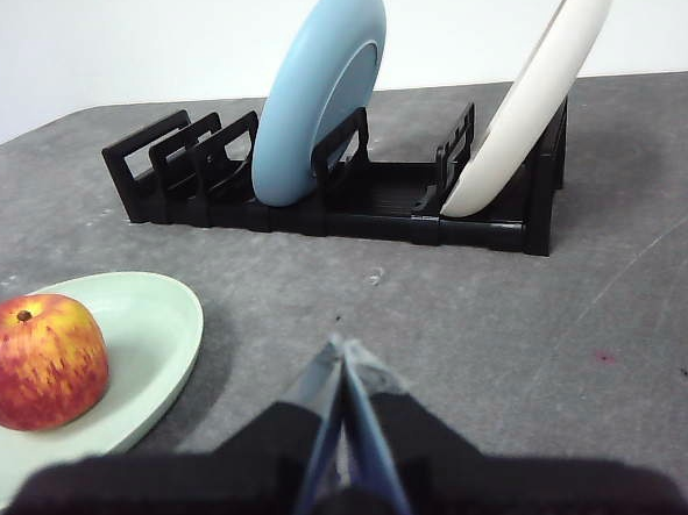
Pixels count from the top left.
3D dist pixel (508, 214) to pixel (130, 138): 0.360 m.
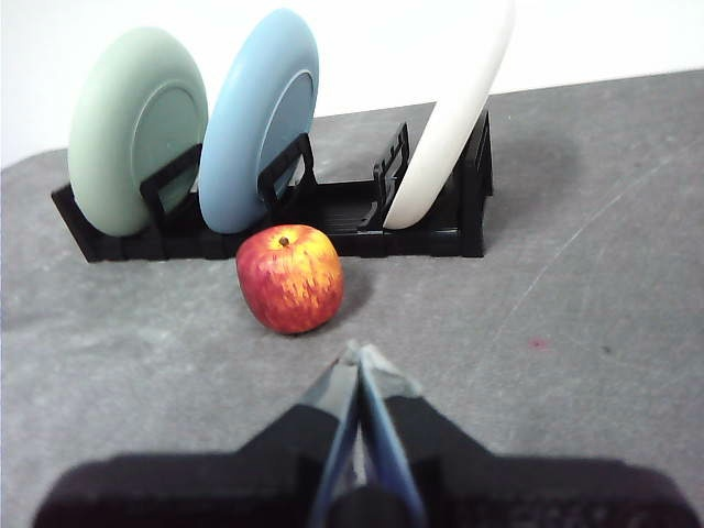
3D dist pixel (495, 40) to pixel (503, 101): 0.406 m.
